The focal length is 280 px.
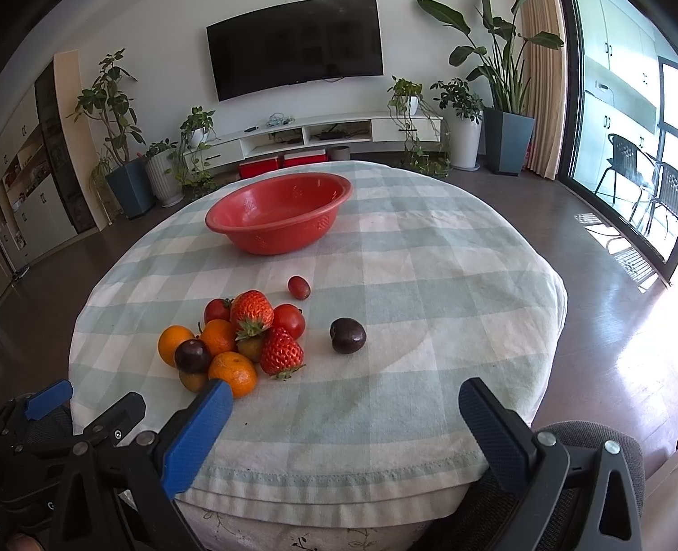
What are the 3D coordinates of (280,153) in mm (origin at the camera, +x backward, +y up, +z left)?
(-2110, 1021, 488)

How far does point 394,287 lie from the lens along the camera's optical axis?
272 mm

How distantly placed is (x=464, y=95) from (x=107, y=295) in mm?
2287

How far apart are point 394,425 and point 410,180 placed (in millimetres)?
460

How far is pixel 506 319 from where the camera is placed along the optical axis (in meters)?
0.222

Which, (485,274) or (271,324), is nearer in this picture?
(271,324)

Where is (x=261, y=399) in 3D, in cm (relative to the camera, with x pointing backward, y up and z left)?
(-19.0, -9.4, 6.0)

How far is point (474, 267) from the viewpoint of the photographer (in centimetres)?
28.1

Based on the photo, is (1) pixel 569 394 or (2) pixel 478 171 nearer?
(1) pixel 569 394

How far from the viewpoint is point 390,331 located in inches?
9.08

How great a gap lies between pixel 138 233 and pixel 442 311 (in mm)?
2382

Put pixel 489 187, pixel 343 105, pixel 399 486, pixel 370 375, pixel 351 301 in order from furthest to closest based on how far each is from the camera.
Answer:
1. pixel 343 105
2. pixel 489 187
3. pixel 351 301
4. pixel 370 375
5. pixel 399 486

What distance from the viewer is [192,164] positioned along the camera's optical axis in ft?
6.193

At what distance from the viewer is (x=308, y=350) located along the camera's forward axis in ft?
0.736

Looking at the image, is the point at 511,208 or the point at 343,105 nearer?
the point at 511,208

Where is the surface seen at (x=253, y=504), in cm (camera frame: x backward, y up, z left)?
(-12.0, -13.9, 5.5)

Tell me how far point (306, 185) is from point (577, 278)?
1260 millimetres

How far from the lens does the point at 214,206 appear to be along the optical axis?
354 millimetres

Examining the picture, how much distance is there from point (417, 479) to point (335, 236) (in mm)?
294

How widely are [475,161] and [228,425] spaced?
2334 millimetres

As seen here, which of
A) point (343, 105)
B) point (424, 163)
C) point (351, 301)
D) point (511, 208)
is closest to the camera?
point (351, 301)

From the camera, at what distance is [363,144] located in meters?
2.195

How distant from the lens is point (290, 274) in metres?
0.308
